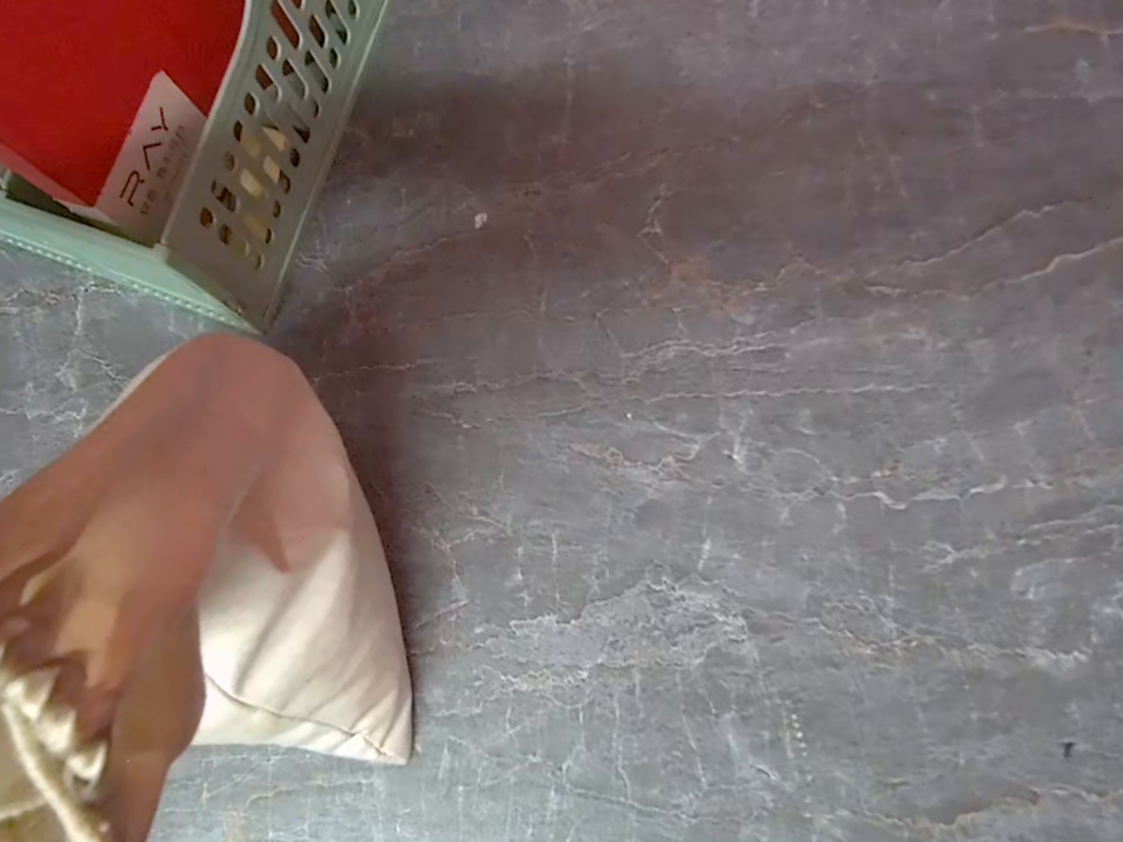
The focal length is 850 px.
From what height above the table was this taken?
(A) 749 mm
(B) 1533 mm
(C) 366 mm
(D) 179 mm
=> C
